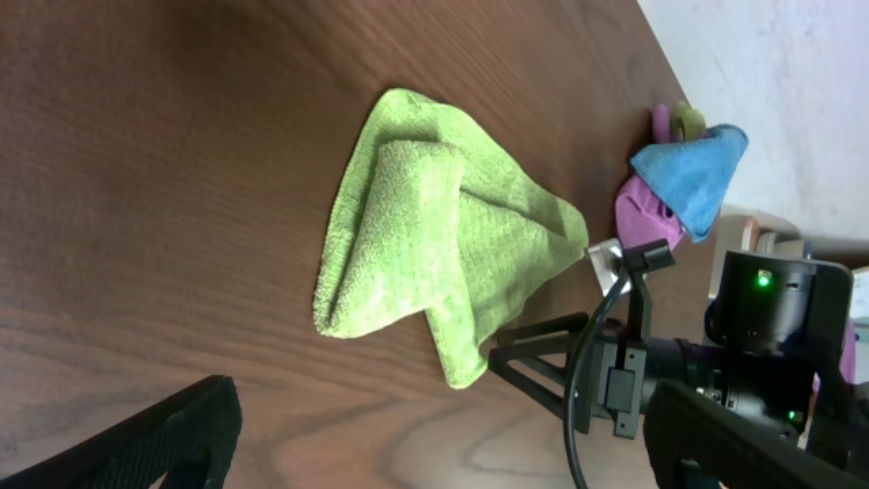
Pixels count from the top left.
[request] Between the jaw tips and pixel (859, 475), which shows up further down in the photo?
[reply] pixel (859, 475)
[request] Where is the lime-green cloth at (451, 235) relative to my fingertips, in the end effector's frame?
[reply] 10 millimetres to the right / 54 millimetres down / 203 millimetres forward
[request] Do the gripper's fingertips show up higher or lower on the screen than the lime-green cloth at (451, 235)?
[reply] lower
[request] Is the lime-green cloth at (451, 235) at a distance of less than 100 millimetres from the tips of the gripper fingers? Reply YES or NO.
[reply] NO
